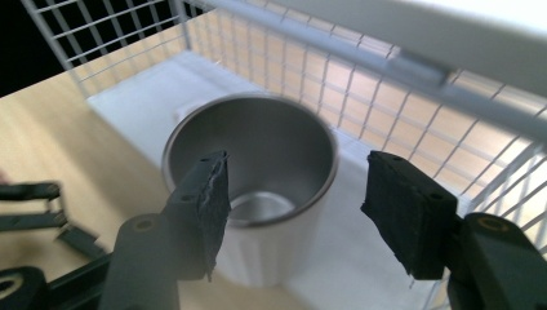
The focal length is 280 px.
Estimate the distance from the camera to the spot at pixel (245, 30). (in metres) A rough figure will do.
0.46 m.
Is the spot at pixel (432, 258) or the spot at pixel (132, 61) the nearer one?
The spot at pixel (432, 258).
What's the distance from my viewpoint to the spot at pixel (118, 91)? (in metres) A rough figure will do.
0.36 m.
